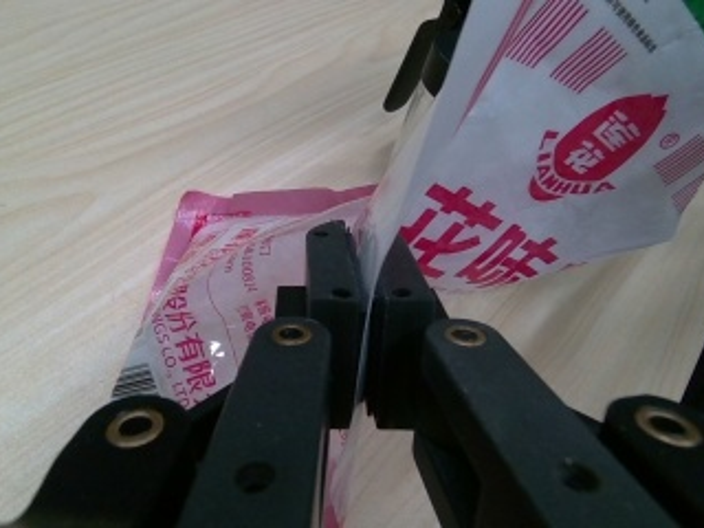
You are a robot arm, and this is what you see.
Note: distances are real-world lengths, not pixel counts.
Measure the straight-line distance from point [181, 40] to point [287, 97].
8.0 cm

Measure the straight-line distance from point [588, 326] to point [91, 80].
28.0 cm

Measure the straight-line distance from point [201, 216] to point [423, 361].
15.8 cm

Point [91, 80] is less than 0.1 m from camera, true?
no

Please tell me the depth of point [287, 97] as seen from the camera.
27.6 cm

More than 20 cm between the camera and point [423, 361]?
no

